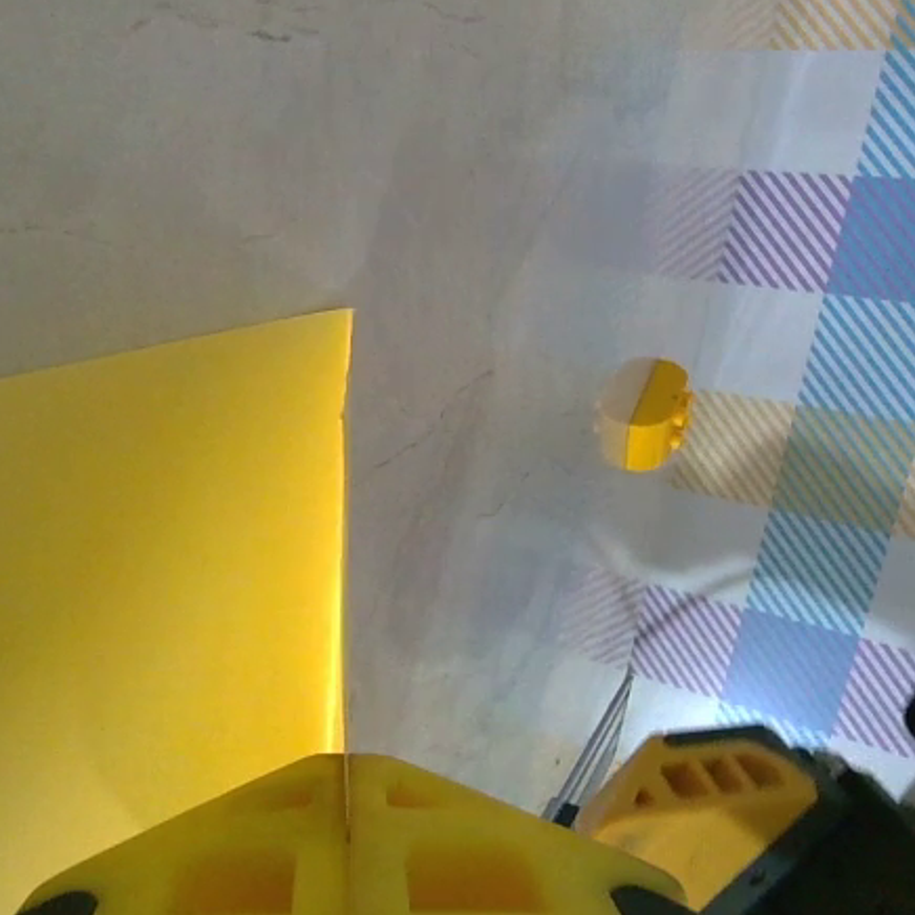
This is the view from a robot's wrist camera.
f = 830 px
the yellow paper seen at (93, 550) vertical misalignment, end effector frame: 1.8 centimetres up
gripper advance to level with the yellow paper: 2.6 centimetres
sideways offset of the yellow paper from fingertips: 3.3 centimetres to the left
